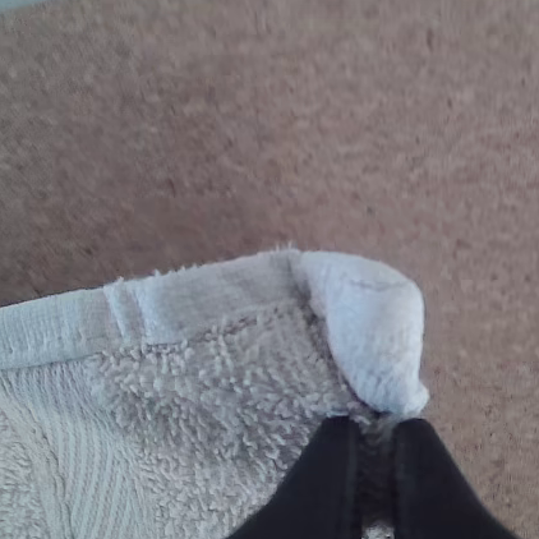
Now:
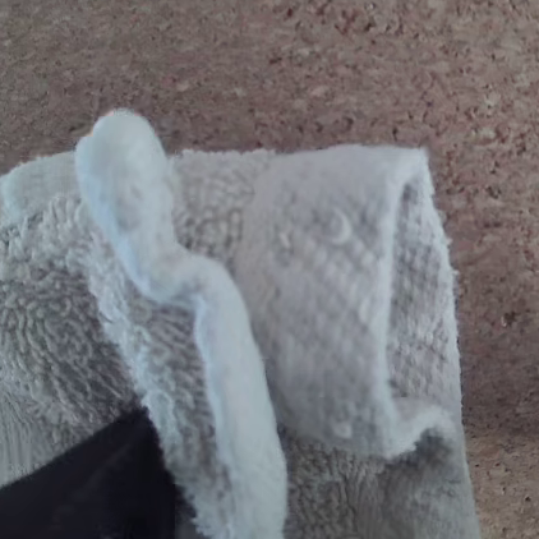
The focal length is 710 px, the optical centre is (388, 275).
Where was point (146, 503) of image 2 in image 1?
on the gripper
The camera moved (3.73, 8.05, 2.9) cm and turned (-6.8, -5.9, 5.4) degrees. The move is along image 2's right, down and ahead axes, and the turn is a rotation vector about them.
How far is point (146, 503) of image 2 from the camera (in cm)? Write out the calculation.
In image 1: it moves with the camera, so can't triangulate
Depth ~ 8.6 cm
